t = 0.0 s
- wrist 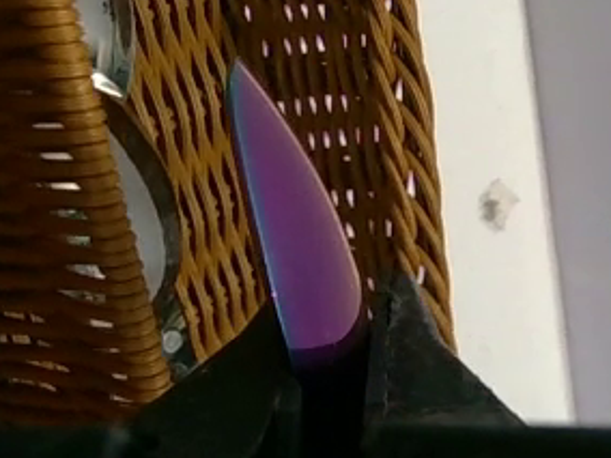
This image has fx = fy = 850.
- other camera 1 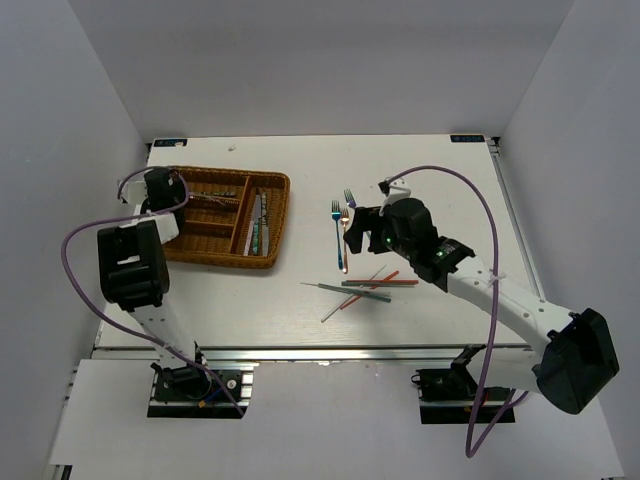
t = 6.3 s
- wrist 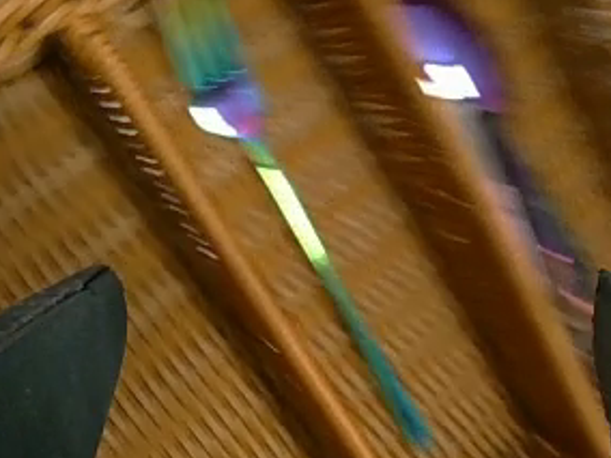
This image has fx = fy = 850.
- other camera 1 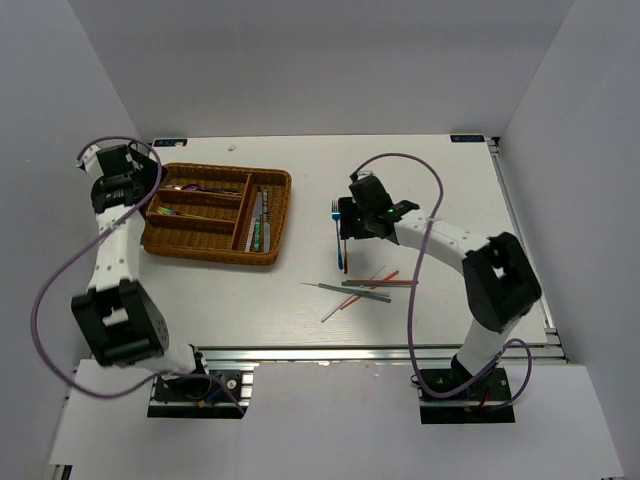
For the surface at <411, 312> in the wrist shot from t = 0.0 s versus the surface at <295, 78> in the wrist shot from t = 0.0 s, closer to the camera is the surface at <411, 312> in the wrist shot from t = 0.0 s.
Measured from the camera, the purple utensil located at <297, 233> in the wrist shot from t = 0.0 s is 10.4 centimetres away.
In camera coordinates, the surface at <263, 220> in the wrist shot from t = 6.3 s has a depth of 33.3 centimetres.
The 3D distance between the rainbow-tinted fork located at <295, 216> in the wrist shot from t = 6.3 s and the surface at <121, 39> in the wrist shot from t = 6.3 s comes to 9.4 centimetres.
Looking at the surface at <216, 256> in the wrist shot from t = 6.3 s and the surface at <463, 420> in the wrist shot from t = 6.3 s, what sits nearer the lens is the surface at <216, 256> in the wrist shot from t = 6.3 s.
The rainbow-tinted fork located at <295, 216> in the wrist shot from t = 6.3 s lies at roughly 33.8 centimetres from the camera.
